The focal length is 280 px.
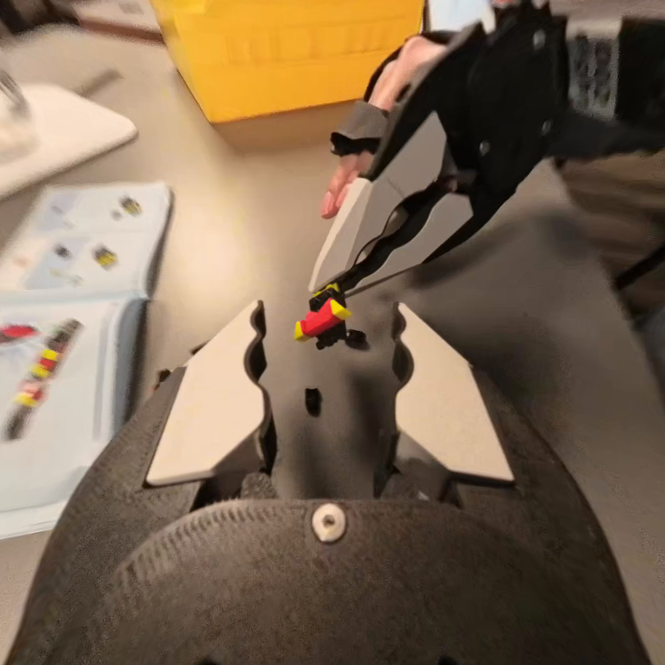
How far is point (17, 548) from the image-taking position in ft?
0.42

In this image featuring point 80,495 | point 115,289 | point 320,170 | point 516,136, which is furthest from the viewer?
point 320,170

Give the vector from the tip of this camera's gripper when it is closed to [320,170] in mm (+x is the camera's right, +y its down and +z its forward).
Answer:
(-14, -160, 149)

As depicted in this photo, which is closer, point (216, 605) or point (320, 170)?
point (216, 605)

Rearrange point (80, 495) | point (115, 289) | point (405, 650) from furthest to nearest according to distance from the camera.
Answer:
point (115, 289)
point (80, 495)
point (405, 650)

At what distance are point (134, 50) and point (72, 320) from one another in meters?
0.52

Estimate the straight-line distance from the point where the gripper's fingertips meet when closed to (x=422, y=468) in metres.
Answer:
0.10

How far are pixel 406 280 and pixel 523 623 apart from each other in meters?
0.21

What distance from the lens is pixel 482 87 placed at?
0.410ft

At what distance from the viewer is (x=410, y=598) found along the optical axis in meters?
0.04

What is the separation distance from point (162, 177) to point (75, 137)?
112mm

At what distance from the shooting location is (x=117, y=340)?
16.4cm

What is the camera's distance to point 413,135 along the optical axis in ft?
0.42

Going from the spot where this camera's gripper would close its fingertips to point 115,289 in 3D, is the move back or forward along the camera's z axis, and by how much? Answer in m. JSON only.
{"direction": "forward", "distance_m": 0.042}

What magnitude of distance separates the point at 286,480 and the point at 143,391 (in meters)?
0.10

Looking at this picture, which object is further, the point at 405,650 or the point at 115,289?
the point at 115,289

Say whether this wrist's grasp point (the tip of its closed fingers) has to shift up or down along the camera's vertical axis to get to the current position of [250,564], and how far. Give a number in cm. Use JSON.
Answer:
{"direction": "down", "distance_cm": 5.3}

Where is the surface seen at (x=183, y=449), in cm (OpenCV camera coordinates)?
(-3.5, 2.8, 6.6)

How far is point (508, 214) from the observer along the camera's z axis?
28.7cm

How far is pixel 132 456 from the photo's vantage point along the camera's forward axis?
0.212 feet

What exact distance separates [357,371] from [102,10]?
74.8 cm

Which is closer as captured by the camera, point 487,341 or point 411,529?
point 411,529

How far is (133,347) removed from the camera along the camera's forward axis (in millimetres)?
176

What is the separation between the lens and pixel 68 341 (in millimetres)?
155

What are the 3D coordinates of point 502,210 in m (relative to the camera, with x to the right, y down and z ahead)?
(0.176, -0.126, 0.289)

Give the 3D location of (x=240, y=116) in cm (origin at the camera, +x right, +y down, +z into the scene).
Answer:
(-11.2, -26.4, 34.0)

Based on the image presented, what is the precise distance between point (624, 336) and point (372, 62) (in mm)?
415
